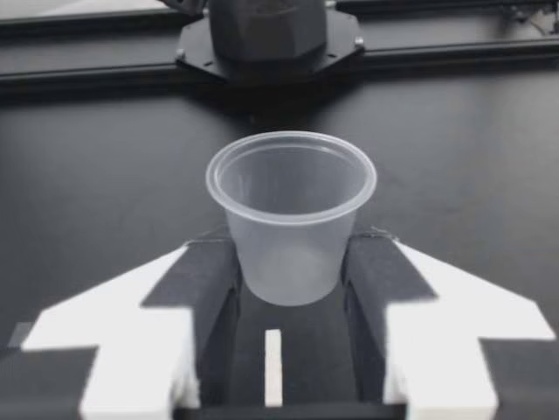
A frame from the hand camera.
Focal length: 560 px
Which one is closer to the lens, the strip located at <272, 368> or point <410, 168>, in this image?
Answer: the strip located at <272, 368>
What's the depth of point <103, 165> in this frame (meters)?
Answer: 0.475 m
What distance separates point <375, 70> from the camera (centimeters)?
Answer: 58.0 cm
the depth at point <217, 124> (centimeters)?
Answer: 51.6 cm
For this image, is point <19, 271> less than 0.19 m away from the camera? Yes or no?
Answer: no
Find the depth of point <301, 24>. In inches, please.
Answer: 21.6 in
